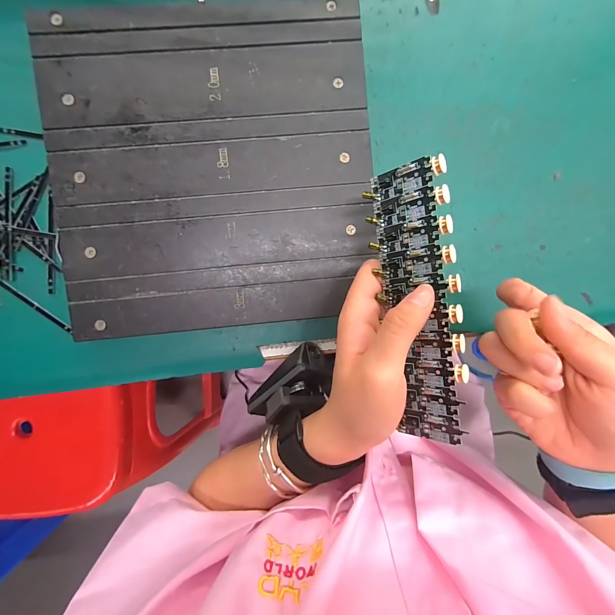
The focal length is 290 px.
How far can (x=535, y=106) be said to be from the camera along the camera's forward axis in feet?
0.745

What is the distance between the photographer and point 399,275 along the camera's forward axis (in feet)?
0.565

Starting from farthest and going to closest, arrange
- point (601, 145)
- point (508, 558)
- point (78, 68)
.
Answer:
1. point (601, 145)
2. point (78, 68)
3. point (508, 558)

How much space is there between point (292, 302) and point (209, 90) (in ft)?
0.531

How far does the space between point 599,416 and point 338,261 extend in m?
0.175

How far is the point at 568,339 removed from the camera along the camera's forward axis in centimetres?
15.5

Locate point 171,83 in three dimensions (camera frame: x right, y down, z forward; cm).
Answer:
(-9.5, -15.8, 20.7)

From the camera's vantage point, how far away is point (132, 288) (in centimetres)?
21.6

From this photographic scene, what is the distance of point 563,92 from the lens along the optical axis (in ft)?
0.744

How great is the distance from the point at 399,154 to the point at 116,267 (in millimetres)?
230

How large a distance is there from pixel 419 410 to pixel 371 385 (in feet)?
0.150

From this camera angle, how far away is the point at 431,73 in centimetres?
22.4

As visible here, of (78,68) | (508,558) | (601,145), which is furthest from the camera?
(601,145)

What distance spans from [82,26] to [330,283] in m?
0.247

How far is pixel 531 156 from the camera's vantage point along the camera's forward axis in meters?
0.230

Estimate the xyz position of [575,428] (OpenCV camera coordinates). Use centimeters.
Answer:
(15.9, 7.1, 16.9)

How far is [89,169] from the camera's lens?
211 millimetres

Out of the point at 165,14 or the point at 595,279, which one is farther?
the point at 595,279

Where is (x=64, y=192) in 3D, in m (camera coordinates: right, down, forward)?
(-0.171, -0.081, 0.212)

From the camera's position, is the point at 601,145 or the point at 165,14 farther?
the point at 601,145

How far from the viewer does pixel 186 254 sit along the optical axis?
0.710 feet

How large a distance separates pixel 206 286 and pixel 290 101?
5.79 inches

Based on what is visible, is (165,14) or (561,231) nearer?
(165,14)
